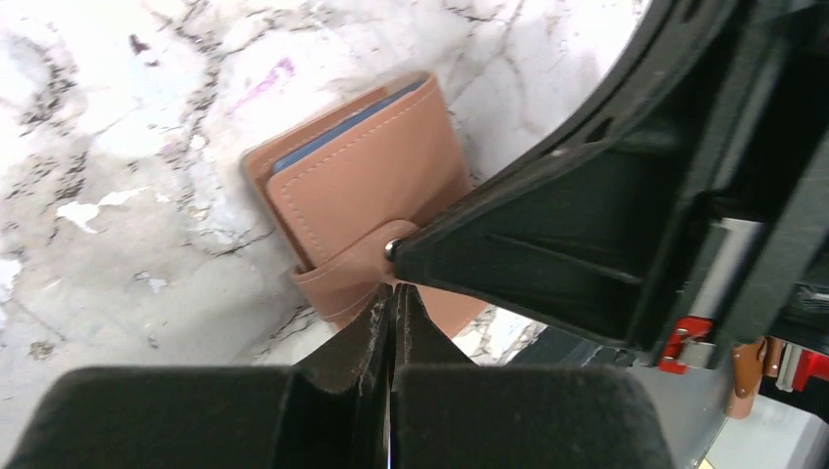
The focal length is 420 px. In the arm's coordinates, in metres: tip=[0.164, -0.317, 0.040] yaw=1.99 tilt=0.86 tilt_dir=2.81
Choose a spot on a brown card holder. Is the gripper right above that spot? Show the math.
Brown card holder: pixel (361, 192)
Going straight down, the gripper lands at: (357, 271)
Gap right in the image ~ -0.008 m
Gap up in the image ~ 0.034 m
Image right, in the arm's axes = (cos(yaw), sin(yaw)) = (cos(1.99), sin(1.99)) = (-0.407, 0.913)
Image up, in the arm's axes = (-sin(yaw), cos(yaw)) = (-0.913, -0.407)
Move = gap right * image right + gap up * image up = -0.008 * (-0.407, 0.913) + 0.034 * (-0.913, -0.407) = (-0.028, -0.021) m
New position = tip + move = (0.164, -0.317) + (-0.028, -0.021) = (0.136, -0.338) m
Distance to move = sqrt((-0.028)**2 + (-0.021)**2) = 0.035 m
Lined up (within 0.02 m)? 0.035 >= 0.02, so no
